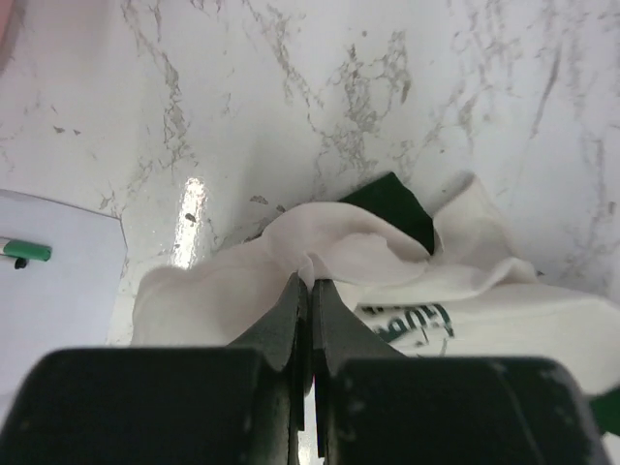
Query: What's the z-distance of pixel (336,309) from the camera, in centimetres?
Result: 10.3 centimetres
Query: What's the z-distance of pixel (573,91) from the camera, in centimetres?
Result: 36.1 centimetres
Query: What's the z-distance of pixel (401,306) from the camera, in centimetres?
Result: 28.5 centimetres
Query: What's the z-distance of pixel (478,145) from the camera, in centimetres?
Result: 35.7 centimetres
